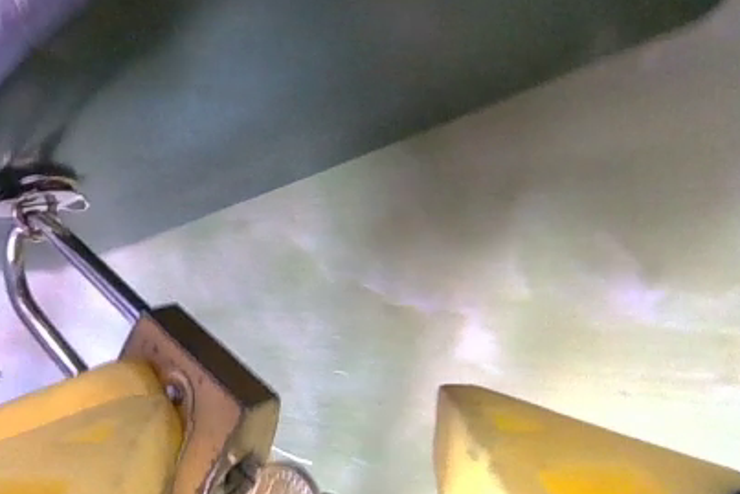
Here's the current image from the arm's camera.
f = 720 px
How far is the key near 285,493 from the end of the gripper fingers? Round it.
2 cm.
